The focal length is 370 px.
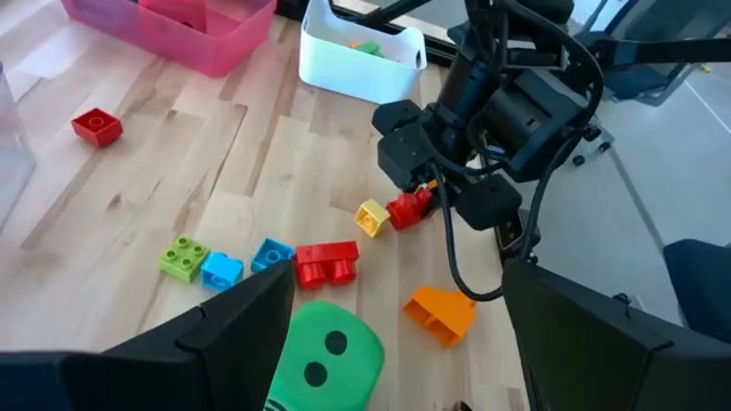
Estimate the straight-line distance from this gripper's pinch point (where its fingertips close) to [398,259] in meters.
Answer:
0.32

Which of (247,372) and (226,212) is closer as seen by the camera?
(247,372)

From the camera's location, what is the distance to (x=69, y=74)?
1.488 ft

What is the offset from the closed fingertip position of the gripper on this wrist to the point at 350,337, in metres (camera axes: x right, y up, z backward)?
(-0.024, -0.077, -0.168)

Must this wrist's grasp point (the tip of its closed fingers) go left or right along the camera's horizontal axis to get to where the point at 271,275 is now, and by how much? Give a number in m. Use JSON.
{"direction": "left", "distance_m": 0.034}

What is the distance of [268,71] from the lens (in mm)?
573

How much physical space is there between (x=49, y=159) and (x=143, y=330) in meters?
0.22

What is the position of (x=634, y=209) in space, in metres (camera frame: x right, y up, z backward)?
(1.540, -0.004, -2.122)

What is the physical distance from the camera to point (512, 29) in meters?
0.28

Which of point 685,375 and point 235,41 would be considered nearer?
point 685,375

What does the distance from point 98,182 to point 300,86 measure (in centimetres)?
30.8

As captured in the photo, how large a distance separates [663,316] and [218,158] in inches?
79.65

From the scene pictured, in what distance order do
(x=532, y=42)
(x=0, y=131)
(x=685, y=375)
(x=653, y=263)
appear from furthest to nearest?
1. (x=653, y=263)
2. (x=0, y=131)
3. (x=532, y=42)
4. (x=685, y=375)

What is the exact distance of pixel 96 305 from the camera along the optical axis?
1.018 ft

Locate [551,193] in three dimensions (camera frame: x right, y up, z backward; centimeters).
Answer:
(98.2, 8.3, -198.2)

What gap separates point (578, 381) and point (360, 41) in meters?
0.67

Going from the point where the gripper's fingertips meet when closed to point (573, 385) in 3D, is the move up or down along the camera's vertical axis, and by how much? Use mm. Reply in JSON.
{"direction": "down", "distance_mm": 18}

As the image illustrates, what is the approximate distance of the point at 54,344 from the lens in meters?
0.29

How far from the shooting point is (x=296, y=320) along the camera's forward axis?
0.913ft

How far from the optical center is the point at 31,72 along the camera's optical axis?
0.44 m

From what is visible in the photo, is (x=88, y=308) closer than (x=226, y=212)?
Yes

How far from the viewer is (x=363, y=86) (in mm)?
578

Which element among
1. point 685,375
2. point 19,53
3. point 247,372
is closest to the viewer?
point 685,375

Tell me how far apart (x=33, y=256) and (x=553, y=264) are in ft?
5.80

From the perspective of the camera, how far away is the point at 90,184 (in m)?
0.38

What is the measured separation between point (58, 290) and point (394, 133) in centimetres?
32.7

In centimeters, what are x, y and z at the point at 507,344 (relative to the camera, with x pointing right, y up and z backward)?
(15.2, -14.8, -40.3)
